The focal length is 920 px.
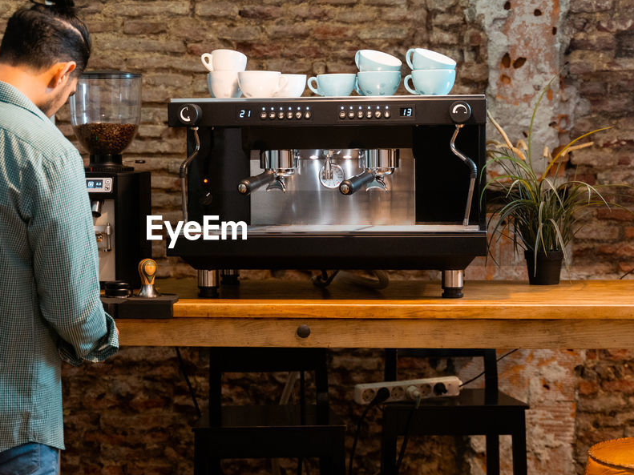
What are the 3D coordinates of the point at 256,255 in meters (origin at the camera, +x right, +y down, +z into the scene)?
(-0.15, 0.05, 2.37)

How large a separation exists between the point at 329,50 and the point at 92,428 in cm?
149

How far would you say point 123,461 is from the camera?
310 cm

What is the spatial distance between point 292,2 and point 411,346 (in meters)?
1.27

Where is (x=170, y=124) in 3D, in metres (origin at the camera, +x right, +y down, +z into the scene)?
(-0.38, -0.29, 2.35)

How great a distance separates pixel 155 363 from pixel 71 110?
0.96 meters

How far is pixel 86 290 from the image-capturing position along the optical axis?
167cm

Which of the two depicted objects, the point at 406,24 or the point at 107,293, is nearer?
the point at 107,293

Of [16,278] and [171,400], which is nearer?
[16,278]

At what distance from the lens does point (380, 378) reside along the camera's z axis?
3074 mm

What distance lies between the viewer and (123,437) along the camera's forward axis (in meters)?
3.10

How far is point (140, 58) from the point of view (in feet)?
9.80

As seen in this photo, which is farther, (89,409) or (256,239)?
(89,409)

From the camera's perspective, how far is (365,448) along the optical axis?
10.1 ft

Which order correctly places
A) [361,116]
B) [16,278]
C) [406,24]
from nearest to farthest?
[16,278] < [361,116] < [406,24]

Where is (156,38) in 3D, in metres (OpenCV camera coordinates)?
(-0.52, -0.65, 2.98)

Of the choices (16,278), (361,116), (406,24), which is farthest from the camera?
(406,24)

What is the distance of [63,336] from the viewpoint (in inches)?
66.7

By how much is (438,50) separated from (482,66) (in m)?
0.15

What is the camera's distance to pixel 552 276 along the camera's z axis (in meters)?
2.72

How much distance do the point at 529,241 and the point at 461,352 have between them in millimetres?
381

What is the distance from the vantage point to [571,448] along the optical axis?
3039 mm

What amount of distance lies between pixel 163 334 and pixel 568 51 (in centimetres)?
159
